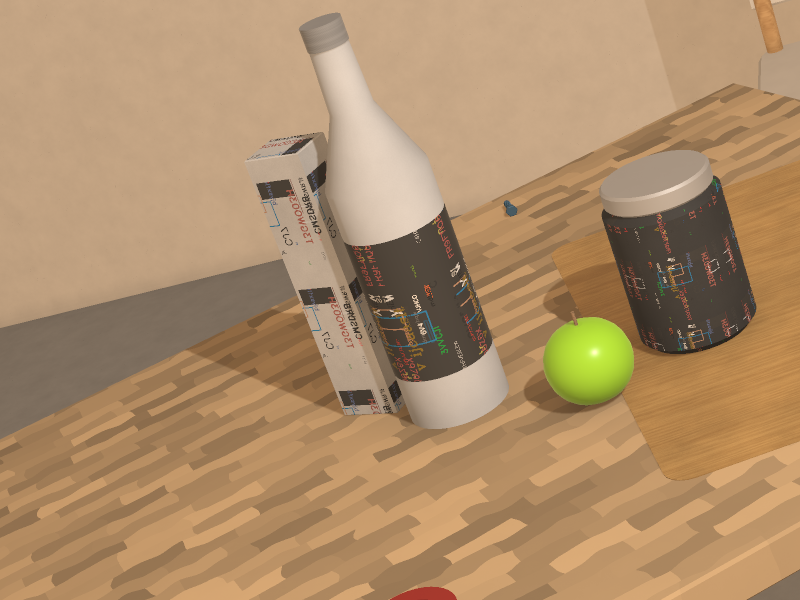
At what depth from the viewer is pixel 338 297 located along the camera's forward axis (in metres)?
1.304

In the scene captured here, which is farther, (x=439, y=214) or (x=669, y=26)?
(x=669, y=26)

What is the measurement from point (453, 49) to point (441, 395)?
2839 millimetres

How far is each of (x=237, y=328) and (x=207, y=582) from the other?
16.94 inches

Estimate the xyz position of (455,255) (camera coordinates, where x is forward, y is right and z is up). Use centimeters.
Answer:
(125.6, 3.9, 3.1)

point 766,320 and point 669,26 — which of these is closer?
point 766,320

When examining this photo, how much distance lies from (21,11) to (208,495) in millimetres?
3087

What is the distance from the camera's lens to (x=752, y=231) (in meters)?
1.412

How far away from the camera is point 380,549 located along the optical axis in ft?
3.816

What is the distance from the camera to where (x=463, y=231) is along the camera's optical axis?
1.626 meters

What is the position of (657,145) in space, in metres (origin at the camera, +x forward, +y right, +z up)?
(1.657, 0.238, 0.143)

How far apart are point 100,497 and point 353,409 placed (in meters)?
0.208

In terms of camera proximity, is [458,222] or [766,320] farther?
[458,222]

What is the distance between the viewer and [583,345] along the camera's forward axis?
1.210 m

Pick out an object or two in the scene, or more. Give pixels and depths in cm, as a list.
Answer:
- jar (677, 252): 122.3 cm

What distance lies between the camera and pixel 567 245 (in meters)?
1.513

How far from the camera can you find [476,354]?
127.3 cm

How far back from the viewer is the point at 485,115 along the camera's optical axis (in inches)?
161.29
